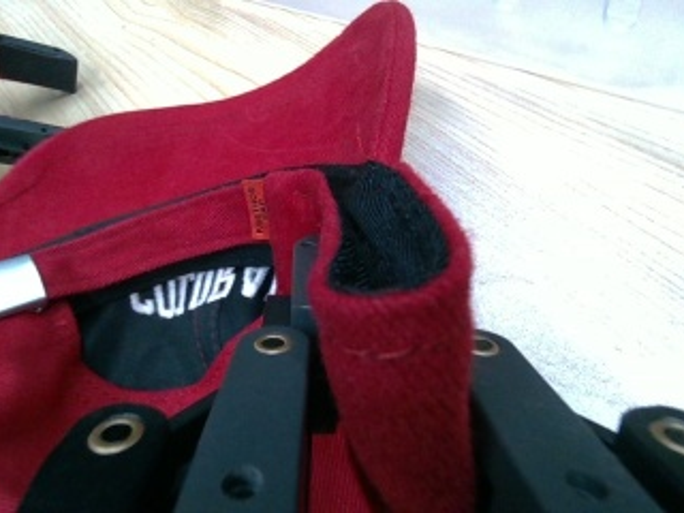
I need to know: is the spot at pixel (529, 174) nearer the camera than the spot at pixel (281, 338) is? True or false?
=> False.
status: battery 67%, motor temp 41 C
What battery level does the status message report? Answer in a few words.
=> 67%
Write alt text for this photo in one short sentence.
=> A black robot gripper holds part of a red cap above a pale wood-grain surface.
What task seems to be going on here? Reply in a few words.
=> Gripping or picking up a cap
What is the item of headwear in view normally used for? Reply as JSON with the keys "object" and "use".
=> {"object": "cap", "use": "worn on the head for shade or style"}
